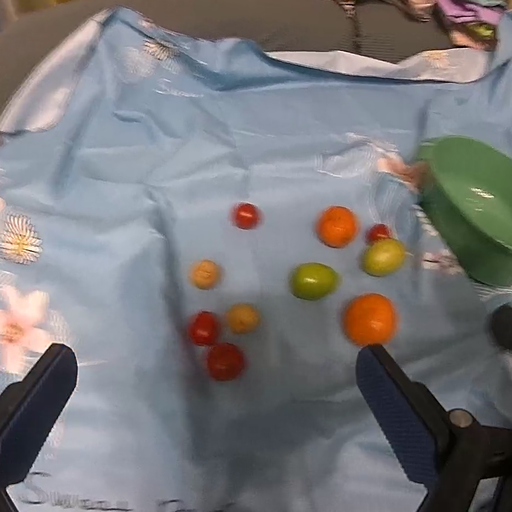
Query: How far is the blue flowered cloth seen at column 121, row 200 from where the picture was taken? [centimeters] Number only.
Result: 34
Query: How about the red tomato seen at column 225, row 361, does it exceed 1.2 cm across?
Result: yes
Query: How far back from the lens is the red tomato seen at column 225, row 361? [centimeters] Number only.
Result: 24
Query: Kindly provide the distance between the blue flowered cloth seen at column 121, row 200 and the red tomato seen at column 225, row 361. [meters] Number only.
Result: 0.20
